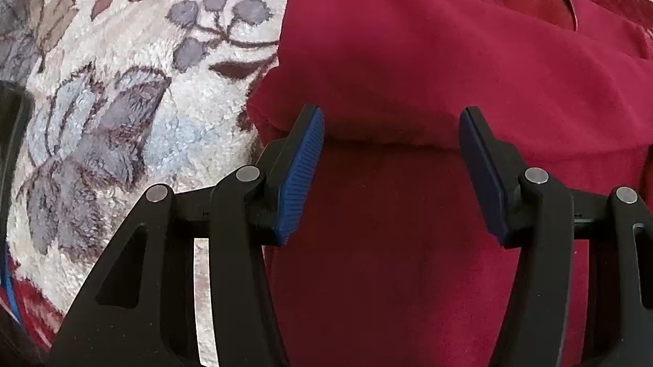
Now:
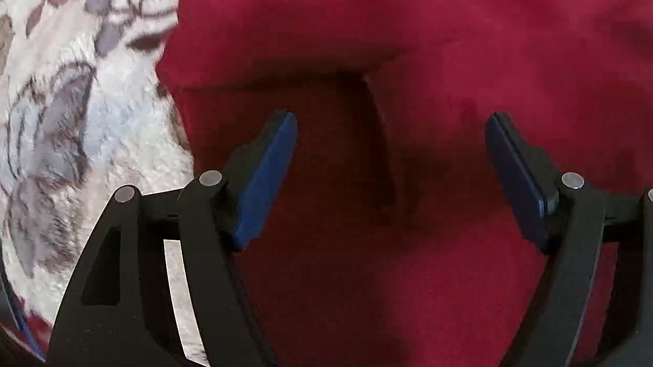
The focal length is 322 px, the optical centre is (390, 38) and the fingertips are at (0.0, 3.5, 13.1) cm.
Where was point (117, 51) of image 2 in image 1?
[198, 69]
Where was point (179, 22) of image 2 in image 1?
[269, 58]
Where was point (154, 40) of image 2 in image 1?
[241, 70]
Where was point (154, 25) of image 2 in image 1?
[242, 54]
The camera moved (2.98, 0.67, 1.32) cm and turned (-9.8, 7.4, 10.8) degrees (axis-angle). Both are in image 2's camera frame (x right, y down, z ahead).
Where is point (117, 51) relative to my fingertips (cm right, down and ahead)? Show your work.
Same point in image 1: (198, 69)
Lens distortion: too large to triangulate
Depth by eye ≈ 13.7 cm
Right of the camera ≈ -15.9 cm
Down from the camera ≈ 0.7 cm
Offset = (right, down, depth) - fingertips = (-15.9, 0.7, 13.7) - (0.0, 3.5, 13.1) = (-15.9, -2.8, 0.6) cm
Would closing now pinch that exact spot? no
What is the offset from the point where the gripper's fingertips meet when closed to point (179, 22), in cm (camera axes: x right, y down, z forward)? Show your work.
Same point in image 1: (269, 58)
Lens distortion: too large to triangulate
Depth by eye ≈ 13.7 cm
Right of the camera ≈ -10.7 cm
Down from the camera ≈ -0.8 cm
Offset = (right, down, depth) - fingertips = (-10.7, -0.8, 13.7) - (0.0, 3.5, 13.1) = (-10.7, -4.3, 0.6) cm
Would closing now pinch that exact spot? no
